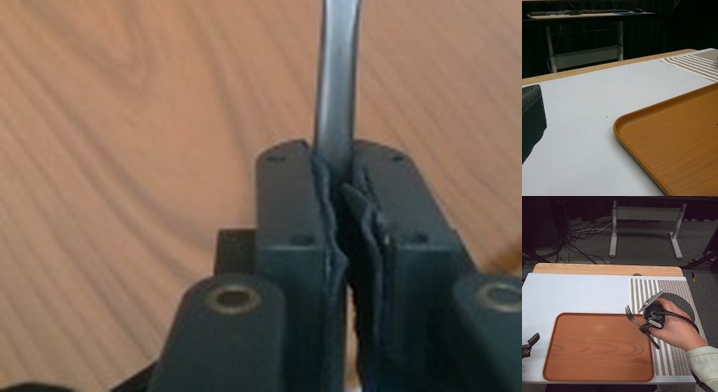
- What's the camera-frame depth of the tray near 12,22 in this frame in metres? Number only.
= 0.230
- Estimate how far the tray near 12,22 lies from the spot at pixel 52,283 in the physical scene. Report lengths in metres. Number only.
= 0.094
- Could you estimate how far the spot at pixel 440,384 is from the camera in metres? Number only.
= 0.078
